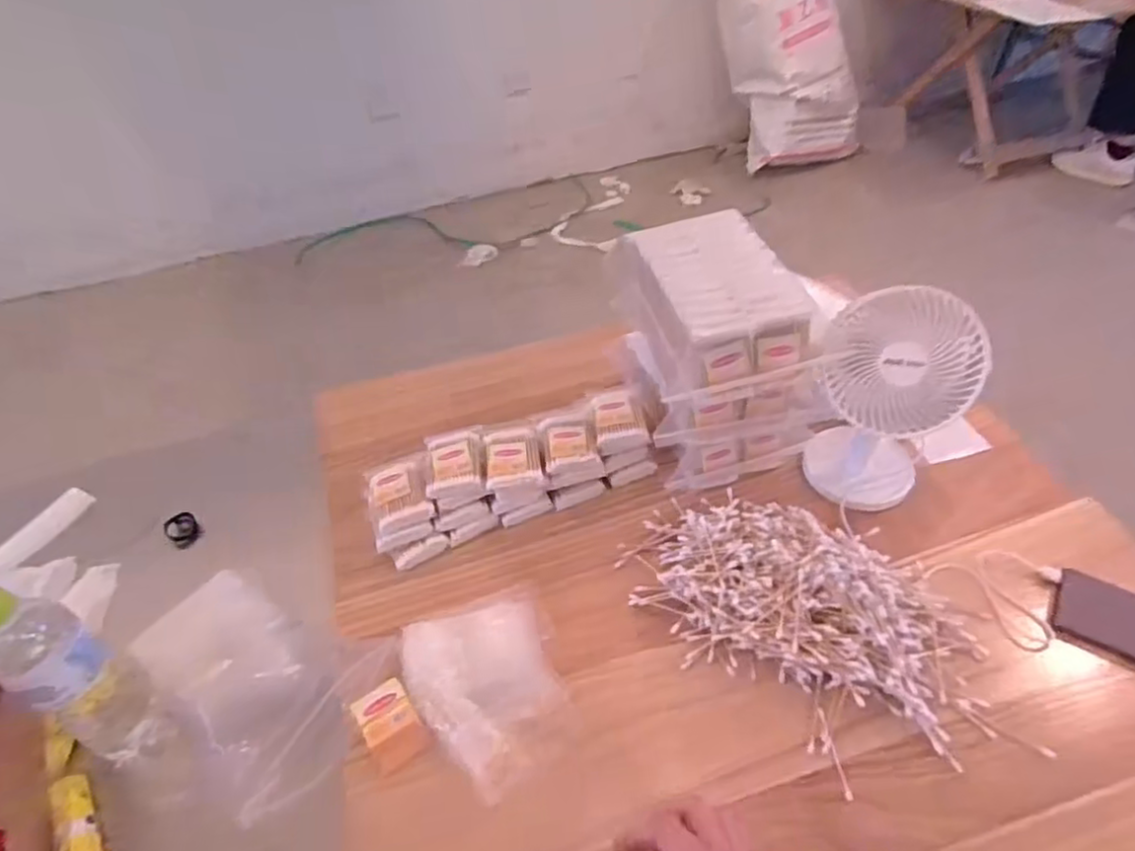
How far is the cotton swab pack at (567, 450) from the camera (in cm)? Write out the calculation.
Edges: (559, 414), (578, 484)
Physical span ~ 7.9 cm
Apparent span = sqrt((578 - 559)**2 + (484 - 414)**2) = 73 px
Focal length ~ 670 px
Depth = focal length * physical span / apparent span = 670 * 7.9 / 73 = 72.5 cm
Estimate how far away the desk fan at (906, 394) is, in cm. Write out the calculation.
Edges: (896, 285), (896, 505)
Physical span ~ 22.0 cm
Apparent span = 505 - 285 = 220 px
Depth = focal length * physical span / apparent span = 670 * 22.0 / 220 = 67.0 cm
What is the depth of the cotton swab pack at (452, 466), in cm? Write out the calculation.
Edges: (456, 431), (456, 497)
Physical span ~ 7.1 cm
Apparent span = 497 - 431 = 66 px
Depth = focal length * physical span / apparent span = 670 * 7.1 / 66 = 72.1 cm
